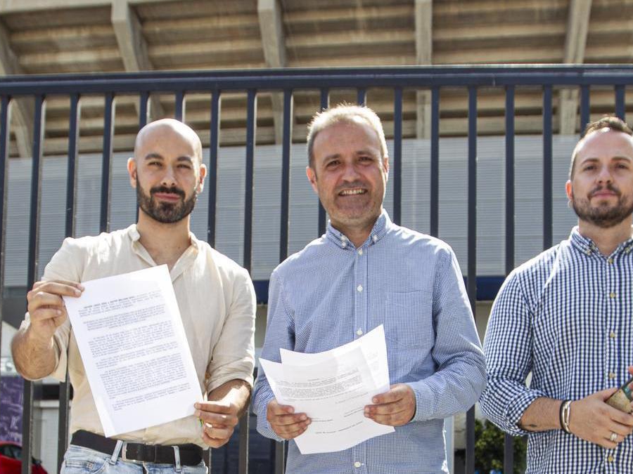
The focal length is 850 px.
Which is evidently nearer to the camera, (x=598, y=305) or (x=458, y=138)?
(x=598, y=305)

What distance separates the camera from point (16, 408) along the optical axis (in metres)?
15.7

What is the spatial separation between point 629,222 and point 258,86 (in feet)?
5.00

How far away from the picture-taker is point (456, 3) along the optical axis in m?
15.2

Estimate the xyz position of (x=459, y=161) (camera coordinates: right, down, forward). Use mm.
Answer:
(2207, -1171, 13018)

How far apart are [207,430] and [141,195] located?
91 cm

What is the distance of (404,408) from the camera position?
2.51m

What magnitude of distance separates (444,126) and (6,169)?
38.8 feet

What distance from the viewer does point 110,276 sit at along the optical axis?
288 centimetres

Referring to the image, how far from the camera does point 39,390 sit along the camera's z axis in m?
15.7

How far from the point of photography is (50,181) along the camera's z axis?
1392 cm

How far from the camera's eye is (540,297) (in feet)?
9.76

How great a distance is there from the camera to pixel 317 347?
283cm

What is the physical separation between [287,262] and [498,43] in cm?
1352

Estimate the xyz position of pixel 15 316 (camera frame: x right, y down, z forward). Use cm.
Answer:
(-570, 150, 1627)

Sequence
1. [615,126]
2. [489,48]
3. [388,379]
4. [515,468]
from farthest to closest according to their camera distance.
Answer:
[489,48] > [515,468] > [615,126] > [388,379]

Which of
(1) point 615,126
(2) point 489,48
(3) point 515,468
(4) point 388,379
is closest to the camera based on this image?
(4) point 388,379

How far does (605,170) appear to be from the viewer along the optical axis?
2.96m

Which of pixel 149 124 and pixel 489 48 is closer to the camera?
pixel 149 124

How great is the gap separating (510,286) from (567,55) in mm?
13089

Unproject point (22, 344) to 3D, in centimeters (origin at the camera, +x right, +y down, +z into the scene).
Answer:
(-95, 35, 279)

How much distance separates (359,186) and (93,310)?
96cm
